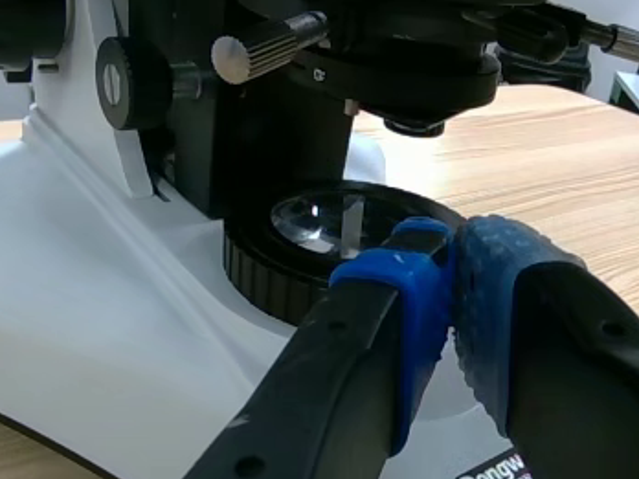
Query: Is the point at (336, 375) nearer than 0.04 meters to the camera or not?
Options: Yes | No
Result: No
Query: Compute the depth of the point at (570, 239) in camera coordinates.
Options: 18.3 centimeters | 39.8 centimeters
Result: 39.8 centimeters
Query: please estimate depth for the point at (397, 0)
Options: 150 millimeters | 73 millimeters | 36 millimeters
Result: 150 millimeters
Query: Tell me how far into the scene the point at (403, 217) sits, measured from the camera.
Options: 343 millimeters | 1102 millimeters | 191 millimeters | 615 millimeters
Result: 191 millimeters
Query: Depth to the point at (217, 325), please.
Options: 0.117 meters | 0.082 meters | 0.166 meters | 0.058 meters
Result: 0.166 meters
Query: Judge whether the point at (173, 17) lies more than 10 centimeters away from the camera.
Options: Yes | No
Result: Yes
